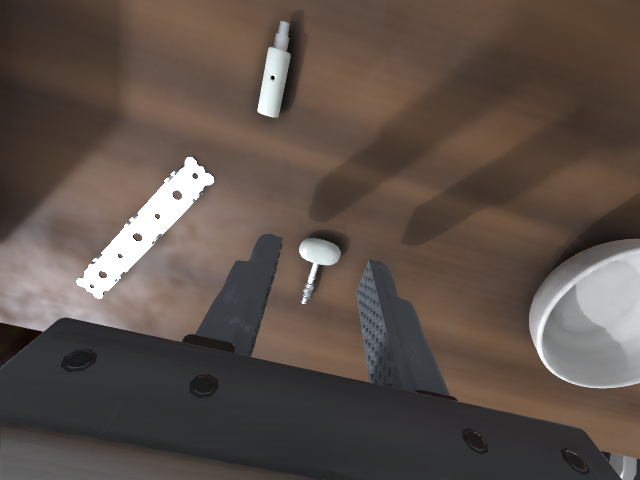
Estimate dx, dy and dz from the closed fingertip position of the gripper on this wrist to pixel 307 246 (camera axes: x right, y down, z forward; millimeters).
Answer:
(-7, -9, 12)

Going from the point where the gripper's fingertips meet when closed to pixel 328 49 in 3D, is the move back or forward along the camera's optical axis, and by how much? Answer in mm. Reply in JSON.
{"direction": "back", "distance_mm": 19}

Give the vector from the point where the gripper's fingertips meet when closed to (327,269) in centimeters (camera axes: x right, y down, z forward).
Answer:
(0.4, 0.4, 2.5)

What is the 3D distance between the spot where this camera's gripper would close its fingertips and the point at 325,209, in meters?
0.030

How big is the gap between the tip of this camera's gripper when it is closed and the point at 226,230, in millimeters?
56

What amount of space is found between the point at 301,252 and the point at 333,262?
0.058 feet

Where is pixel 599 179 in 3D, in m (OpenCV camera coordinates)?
(0.135, -0.029, 0.153)

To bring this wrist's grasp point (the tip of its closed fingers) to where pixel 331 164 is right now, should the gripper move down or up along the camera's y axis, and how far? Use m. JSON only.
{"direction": "up", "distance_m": 0.049}

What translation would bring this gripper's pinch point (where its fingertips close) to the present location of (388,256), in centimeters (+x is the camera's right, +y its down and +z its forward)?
(3.7, -0.3, 2.1)

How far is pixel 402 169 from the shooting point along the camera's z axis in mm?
154

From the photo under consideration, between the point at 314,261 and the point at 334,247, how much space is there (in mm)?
13

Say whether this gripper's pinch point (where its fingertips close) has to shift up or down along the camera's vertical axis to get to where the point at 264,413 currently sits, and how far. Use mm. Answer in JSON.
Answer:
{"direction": "down", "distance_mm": 17}

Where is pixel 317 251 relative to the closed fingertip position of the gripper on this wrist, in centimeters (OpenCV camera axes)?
(-0.2, -0.6, 1.2)

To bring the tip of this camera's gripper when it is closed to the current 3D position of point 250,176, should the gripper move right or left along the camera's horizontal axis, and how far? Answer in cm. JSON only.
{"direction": "left", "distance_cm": 3.5}

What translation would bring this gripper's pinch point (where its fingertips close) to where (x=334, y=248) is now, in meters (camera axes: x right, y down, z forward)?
(0.007, -0.008, 0.013)

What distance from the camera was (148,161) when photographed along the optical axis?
155 mm

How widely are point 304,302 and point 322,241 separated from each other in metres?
0.040

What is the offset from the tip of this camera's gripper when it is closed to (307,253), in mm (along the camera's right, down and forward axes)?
(-7, -5, 13)

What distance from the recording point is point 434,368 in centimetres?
9.3

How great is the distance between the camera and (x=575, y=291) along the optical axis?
0.170 meters
